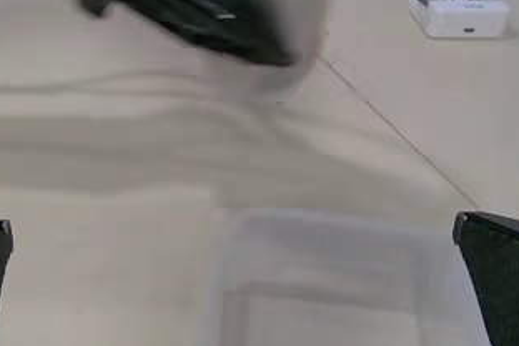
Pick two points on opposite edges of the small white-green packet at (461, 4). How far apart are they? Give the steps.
Real span ≈ 7.7 cm
Endpoints: (410, 4), (508, 4)
Span in pixels = 508 − 410 = 98 px
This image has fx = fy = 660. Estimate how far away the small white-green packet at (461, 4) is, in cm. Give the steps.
Distance = focal length × real span / span in pixels = 660 × 7.7 / 98 = 51.9 cm
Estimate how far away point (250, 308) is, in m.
0.319
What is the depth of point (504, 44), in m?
0.539
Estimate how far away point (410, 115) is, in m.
0.456
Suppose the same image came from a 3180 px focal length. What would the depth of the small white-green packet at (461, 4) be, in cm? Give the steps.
Distance = focal length × real span / span in pixels = 3180 × 7.7 / 98 = 249.9 cm
